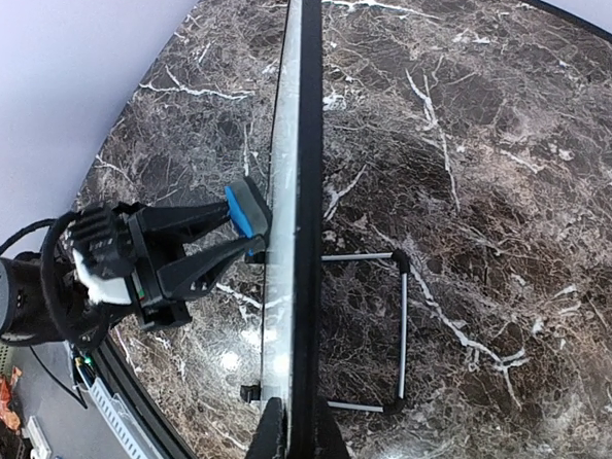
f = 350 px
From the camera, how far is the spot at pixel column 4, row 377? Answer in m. 0.618
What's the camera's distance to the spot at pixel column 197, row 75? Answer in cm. 50.6
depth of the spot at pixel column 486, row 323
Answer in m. 0.283
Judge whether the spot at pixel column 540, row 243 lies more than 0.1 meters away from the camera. yes
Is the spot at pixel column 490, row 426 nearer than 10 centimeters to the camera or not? no
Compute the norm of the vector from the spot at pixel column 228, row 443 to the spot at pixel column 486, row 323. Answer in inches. 12.5
